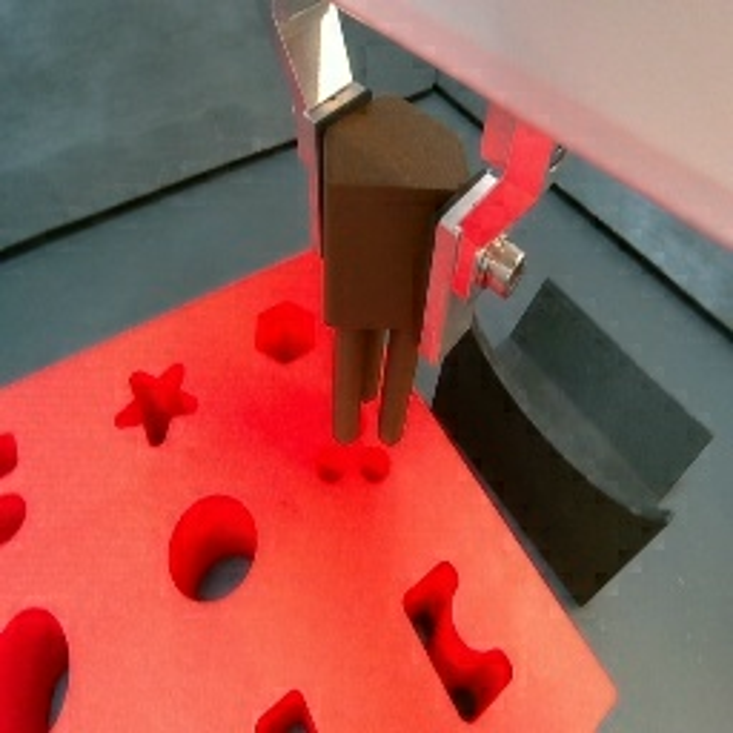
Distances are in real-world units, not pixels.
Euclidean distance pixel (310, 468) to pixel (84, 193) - 0.270 m.
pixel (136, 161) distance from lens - 0.358 m.
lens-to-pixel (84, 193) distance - 0.341 m.
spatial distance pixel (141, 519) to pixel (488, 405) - 0.173 m.
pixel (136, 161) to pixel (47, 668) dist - 0.283 m.
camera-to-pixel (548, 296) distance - 0.303 m.
